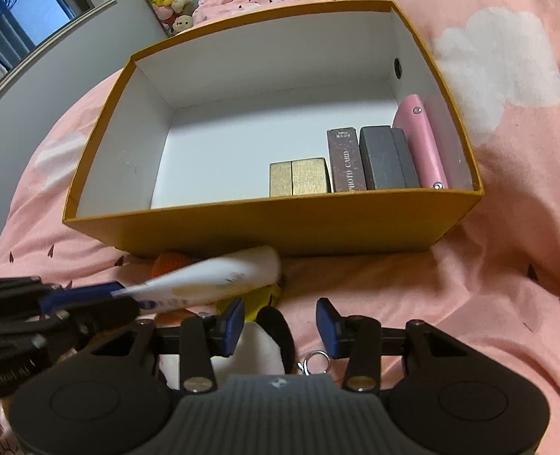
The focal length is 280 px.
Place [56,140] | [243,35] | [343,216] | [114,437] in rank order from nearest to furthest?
1. [114,437]
2. [343,216]
3. [243,35]
4. [56,140]

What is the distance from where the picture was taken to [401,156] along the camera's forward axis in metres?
0.170

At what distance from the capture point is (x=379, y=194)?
12.4 cm

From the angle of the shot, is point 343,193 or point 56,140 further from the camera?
point 56,140

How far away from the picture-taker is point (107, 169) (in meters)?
0.228

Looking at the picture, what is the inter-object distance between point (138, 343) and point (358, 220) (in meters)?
0.125

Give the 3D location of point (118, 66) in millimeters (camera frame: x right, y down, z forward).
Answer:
(-943, -943, 1206)

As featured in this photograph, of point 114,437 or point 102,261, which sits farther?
point 102,261

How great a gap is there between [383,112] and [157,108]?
269 millimetres

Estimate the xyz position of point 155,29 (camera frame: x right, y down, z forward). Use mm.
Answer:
(-868, -1385, 1407)

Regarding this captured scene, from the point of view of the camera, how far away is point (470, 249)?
0.176 meters

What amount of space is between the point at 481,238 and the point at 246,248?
17.7cm

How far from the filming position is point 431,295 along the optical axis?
18.1 centimetres

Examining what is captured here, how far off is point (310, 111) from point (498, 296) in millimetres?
255

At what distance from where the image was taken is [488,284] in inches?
6.15

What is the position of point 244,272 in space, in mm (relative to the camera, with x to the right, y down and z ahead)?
(-23, 29, 177)

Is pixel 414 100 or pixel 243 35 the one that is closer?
pixel 414 100

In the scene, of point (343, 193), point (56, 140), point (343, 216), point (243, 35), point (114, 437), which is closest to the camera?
point (114, 437)

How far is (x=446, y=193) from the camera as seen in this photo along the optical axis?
116 mm

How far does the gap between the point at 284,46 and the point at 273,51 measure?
1.4cm

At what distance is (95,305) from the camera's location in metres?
0.111

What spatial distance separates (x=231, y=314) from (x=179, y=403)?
2.19 inches

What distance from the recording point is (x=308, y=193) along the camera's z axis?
194 millimetres
